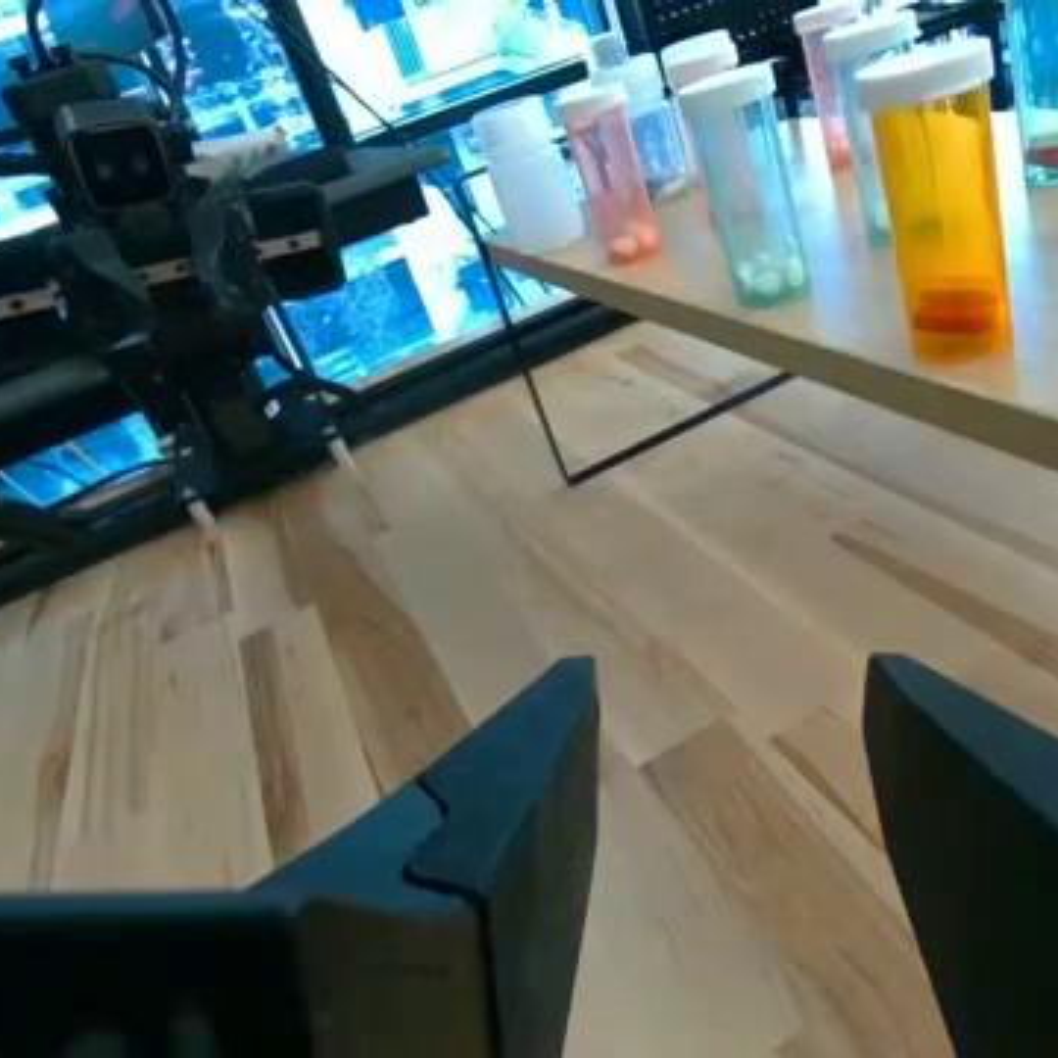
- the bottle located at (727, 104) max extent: 6.3 cm
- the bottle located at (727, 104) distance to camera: 25.4 cm
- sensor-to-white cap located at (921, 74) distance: 18.5 cm
